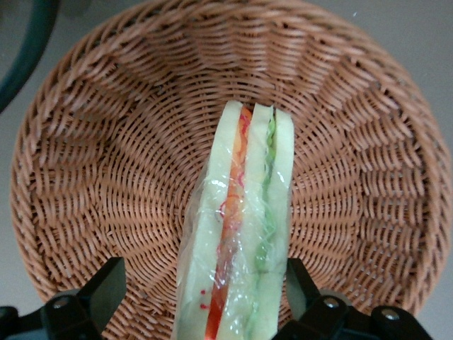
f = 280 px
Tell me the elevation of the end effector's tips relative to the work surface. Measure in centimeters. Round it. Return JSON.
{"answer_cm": 8}
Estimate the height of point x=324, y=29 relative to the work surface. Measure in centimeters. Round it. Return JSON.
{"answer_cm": 5}
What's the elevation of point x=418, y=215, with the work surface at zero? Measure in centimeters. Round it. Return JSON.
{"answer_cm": 5}
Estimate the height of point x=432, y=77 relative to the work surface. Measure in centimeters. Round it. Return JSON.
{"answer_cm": 0}
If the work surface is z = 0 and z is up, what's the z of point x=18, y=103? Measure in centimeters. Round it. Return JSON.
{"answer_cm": 0}
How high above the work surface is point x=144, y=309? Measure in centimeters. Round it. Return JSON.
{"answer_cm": 2}
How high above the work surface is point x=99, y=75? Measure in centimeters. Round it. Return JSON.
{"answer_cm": 4}
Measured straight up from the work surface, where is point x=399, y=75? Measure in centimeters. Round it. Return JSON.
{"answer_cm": 5}
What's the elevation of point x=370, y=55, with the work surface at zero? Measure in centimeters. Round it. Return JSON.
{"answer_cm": 5}
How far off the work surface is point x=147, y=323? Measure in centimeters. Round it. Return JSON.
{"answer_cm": 3}
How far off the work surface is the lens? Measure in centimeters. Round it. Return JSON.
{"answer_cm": 22}
